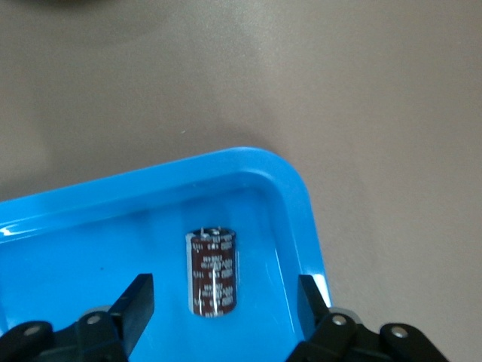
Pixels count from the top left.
Q: Spatially speaking, is the tray located at (90, 226) on the right-hand side of the gripper? Return a boolean.
A: false
Q: In image coordinates, is the dark capacitor located right or left of the tray located at (90, 226)?
A: right
Q: To narrow the gap to the tray located at (90, 226), which vertical direction should the gripper move in the picture?
A: up
Q: Along the gripper's pointing axis, does a displacement of 5.6 cm bring the fingertips beyond the plane level with the tray located at (90, 226)? Return a boolean.
A: true
